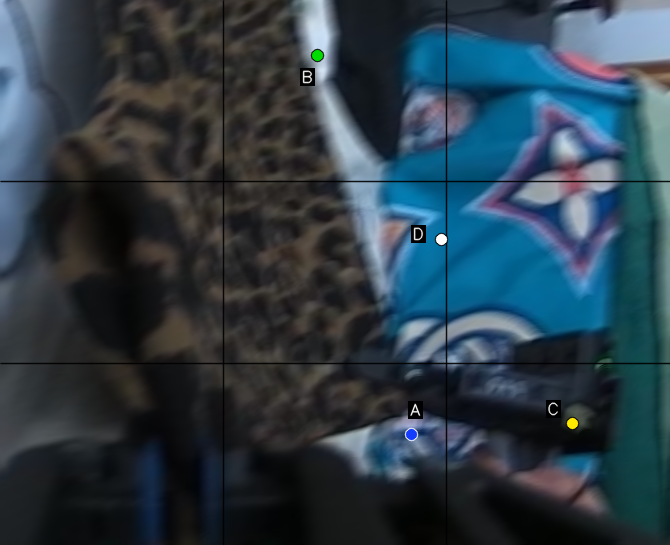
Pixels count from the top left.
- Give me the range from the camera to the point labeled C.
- about 18.6 in
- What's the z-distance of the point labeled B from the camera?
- about 23.9 in
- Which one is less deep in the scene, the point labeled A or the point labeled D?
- the point labeled A
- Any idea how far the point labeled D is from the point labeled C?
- about 15.8 in
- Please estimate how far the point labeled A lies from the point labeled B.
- about 14.3 in
